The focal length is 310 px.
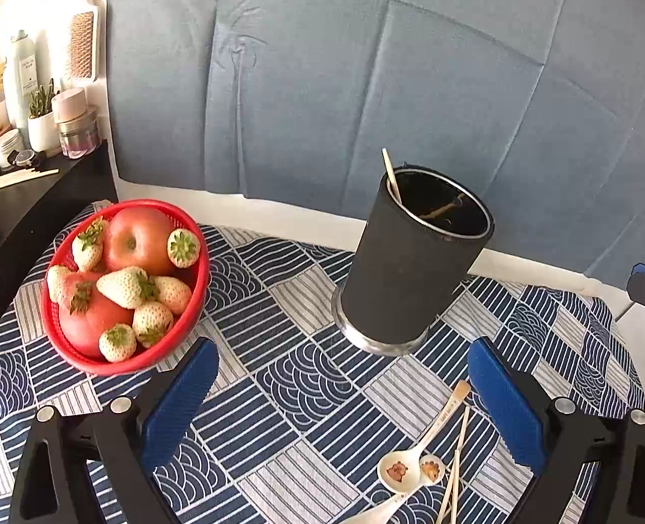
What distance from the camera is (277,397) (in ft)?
0.86

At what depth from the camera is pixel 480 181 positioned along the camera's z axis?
381 millimetres

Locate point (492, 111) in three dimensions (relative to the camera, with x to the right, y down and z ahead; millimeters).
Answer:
(208, -185, 309)

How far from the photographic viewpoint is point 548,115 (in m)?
0.29

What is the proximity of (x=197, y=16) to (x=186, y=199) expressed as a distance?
267mm

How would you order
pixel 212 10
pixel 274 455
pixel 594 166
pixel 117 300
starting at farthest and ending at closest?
1. pixel 594 166
2. pixel 212 10
3. pixel 274 455
4. pixel 117 300

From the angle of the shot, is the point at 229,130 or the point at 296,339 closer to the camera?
the point at 296,339

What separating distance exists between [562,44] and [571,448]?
42.8 centimetres

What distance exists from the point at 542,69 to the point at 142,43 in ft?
1.67

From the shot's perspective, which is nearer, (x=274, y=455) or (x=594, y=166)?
(x=274, y=455)

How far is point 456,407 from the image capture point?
0.882ft

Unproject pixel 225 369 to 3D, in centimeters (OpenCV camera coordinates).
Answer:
(-9.1, 10.0, 26.9)

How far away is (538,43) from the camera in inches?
9.12

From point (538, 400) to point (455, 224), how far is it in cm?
24.2

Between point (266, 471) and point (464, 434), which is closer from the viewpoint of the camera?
point (266, 471)

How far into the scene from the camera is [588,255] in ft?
1.47

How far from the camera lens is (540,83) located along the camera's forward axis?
26.7cm

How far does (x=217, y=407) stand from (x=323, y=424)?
3.75 inches

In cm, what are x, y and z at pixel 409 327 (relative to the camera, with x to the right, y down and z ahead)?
(8.4, 6.4, 29.1)

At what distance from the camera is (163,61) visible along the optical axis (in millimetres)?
301

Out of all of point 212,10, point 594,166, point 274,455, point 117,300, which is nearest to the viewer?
point 117,300

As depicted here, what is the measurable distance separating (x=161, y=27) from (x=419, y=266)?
1.343 ft
